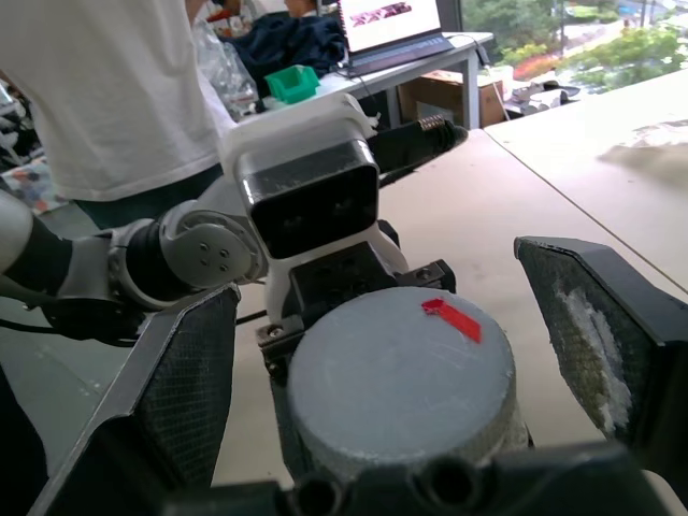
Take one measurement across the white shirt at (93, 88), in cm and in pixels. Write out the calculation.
True size ≈ 32.7 cm
Edges: (35, 112), (193, 48)
Apparent size = √((193 - 35)² + (112 - 48)²) = 170 px
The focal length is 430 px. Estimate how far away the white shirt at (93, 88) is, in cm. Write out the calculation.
Depth = focal length × true size / apparent size = 430 × 32.7 / 170 = 82.7 cm
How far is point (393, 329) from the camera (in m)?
0.090
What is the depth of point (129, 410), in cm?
6.0
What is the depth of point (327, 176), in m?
0.116
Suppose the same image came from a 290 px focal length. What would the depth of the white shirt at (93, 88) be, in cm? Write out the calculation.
Depth = focal length × true size / apparent size = 290 × 32.7 / 170 = 55.8 cm
